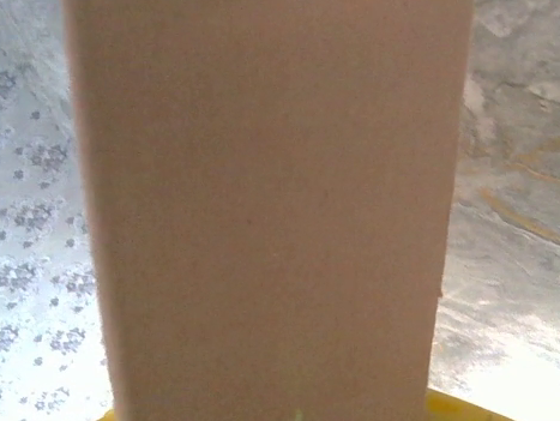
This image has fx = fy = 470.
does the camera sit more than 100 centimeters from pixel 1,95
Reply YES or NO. NO
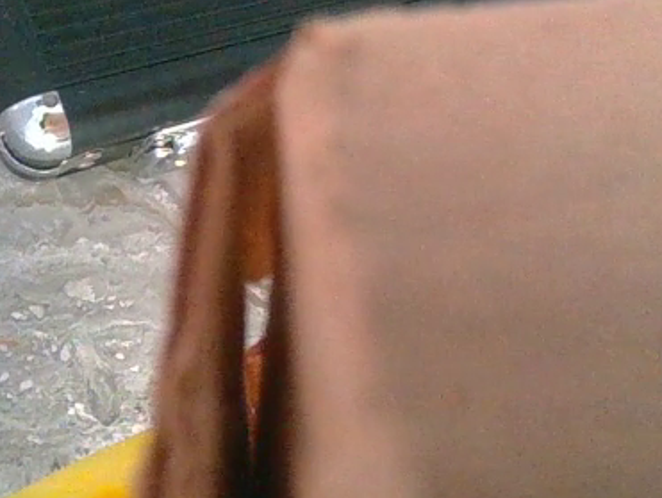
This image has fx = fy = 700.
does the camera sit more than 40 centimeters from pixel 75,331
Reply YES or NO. NO
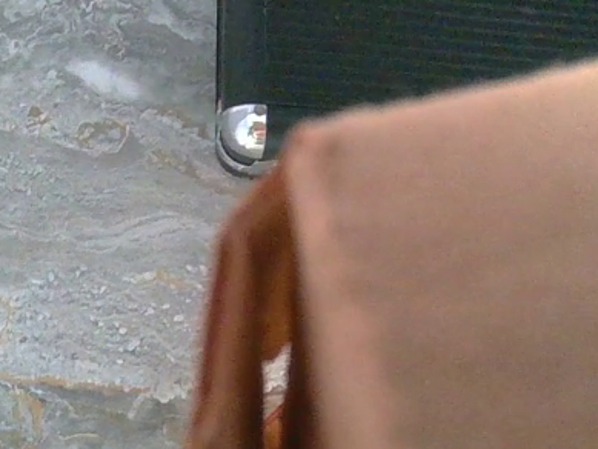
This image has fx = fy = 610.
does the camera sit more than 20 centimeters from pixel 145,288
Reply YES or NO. YES
